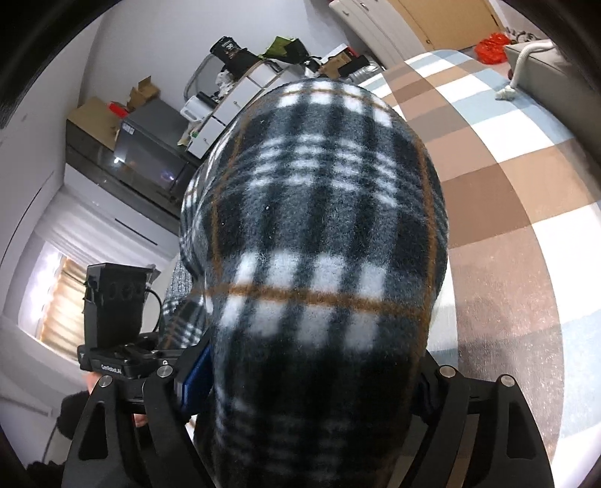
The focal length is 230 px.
**the spot at (172,101) further from lens than the spot at (427,377)
True or false?**
True

**hey which is further back, the spot at (181,177) or the spot at (493,317)**
The spot at (181,177)

**Say whether the spot at (157,257) is located less than 180 centimetres from the camera that shot this. True or false?**
False

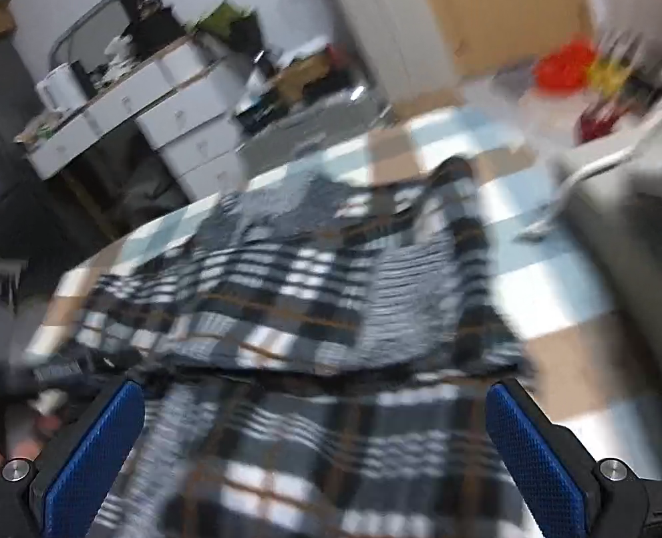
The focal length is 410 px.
**the spot at (225,25) further from lens than the spot at (462,258)
True or false?**
True

**hey which is further back, the spot at (390,215) or the spot at (522,228)**
The spot at (390,215)

**Say whether the spot at (145,43) is located less than 54 centimetres from the camera that shot this. True or false?**
False

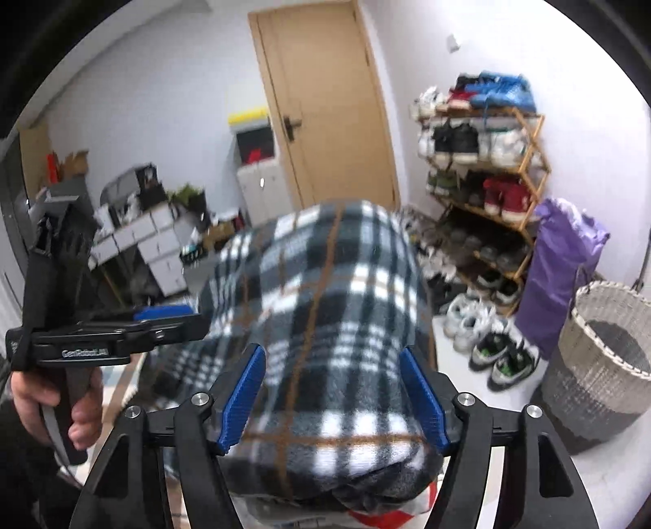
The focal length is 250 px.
**the spot at (371,110) further from lens than the spot at (121,241)
True or false?**
True

**hey which is further back, the spot at (242,304) or the spot at (257,163)**
The spot at (257,163)

**Say whether the spot at (289,127) is located less than 71 centimetres from the camera that shot this. True or false?**
False

